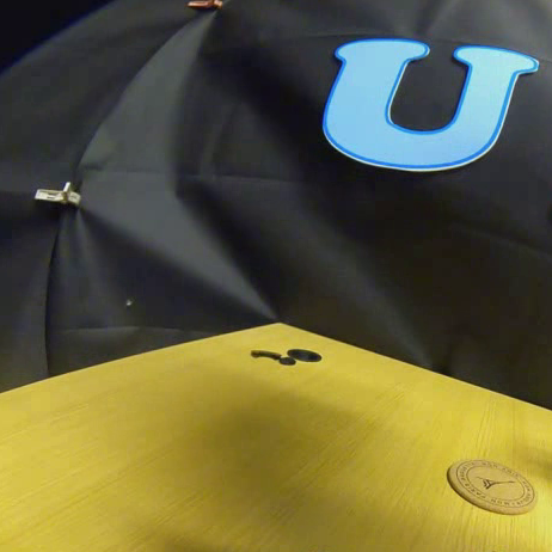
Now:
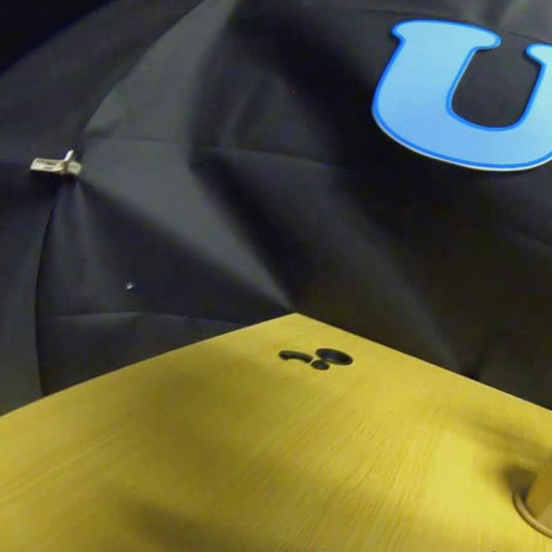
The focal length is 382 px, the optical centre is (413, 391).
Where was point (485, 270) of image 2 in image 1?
[441, 266]
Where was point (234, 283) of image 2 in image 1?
[223, 299]
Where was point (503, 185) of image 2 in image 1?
[445, 184]
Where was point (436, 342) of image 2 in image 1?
[406, 339]
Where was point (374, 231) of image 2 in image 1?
[337, 240]
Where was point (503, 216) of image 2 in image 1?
[449, 213]
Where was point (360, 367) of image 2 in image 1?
[328, 364]
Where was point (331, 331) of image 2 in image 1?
[308, 336]
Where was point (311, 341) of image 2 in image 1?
[284, 343]
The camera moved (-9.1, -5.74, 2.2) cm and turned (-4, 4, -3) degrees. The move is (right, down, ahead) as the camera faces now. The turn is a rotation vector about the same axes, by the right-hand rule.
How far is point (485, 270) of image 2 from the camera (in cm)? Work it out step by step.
In image 1: (441, 266)
Lens distortion: too large to triangulate
Depth ≈ 54.0 cm
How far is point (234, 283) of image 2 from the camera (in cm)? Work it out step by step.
In image 1: (223, 299)
Lens distortion: too large to triangulate
Depth ≈ 57.7 cm
